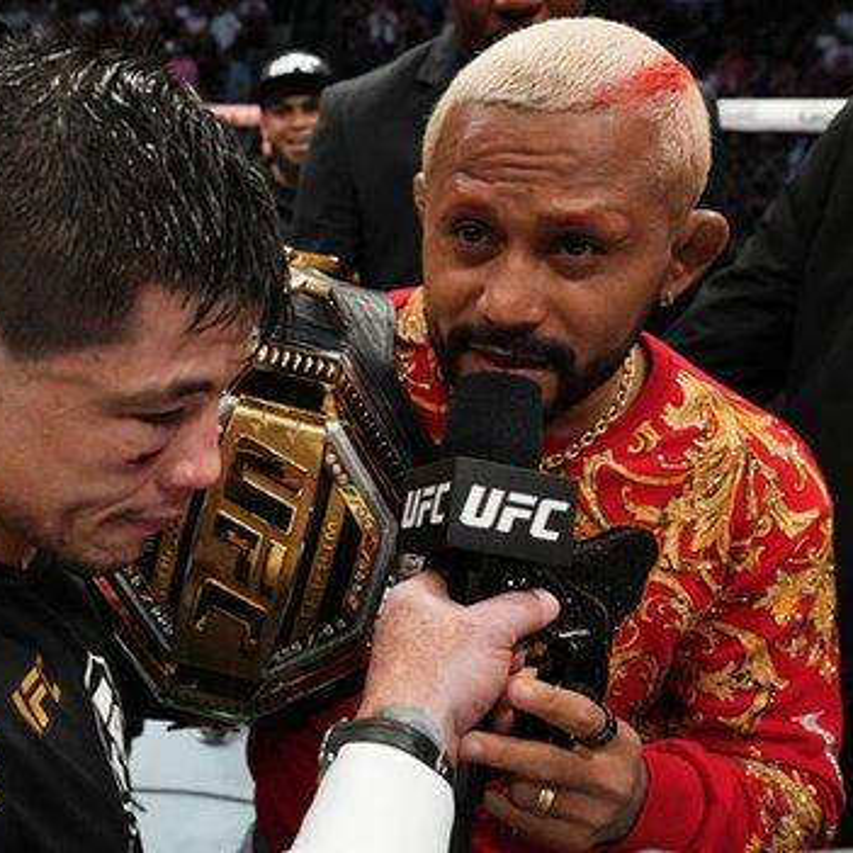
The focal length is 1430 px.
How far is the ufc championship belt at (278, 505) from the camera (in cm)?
96.8
